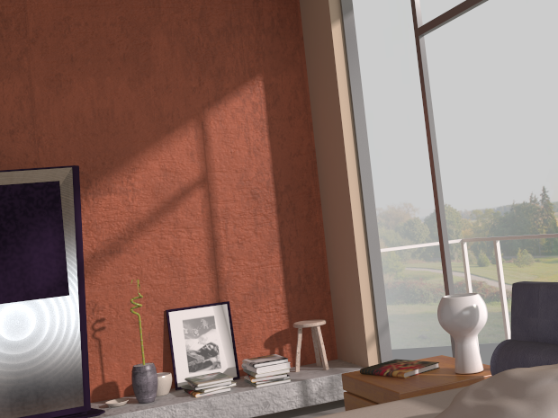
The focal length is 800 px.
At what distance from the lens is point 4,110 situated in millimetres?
5530

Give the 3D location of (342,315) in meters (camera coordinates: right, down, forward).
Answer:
(0.48, 0.80, 5.99)

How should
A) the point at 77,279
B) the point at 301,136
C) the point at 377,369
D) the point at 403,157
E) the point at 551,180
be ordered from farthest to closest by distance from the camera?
1. the point at 403,157
2. the point at 551,180
3. the point at 301,136
4. the point at 77,279
5. the point at 377,369

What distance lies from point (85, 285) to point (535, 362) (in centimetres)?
358

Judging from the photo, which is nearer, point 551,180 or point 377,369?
point 377,369

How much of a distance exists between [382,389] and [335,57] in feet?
9.51

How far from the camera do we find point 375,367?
12.5 feet

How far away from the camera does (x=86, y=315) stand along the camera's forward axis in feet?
18.4

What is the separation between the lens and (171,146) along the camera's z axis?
19.2ft

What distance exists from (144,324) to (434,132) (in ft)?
8.08

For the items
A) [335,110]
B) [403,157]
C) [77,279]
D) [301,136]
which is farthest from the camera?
[403,157]

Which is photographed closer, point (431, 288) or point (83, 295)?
point (83, 295)

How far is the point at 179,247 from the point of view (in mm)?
5837

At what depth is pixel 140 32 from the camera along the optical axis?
5.85 metres

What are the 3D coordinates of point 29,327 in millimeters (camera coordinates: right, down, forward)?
(-1525, 724, 5066)

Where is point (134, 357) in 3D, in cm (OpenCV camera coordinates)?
(-100, 103, 569)

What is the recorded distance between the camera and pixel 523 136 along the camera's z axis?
21390 millimetres

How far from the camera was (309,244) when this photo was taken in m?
6.14

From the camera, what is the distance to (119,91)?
5773mm

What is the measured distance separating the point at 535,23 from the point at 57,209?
18.8 meters

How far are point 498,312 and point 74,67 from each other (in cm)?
1808

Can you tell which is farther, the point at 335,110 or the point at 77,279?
the point at 335,110

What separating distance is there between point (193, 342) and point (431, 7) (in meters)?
18.5
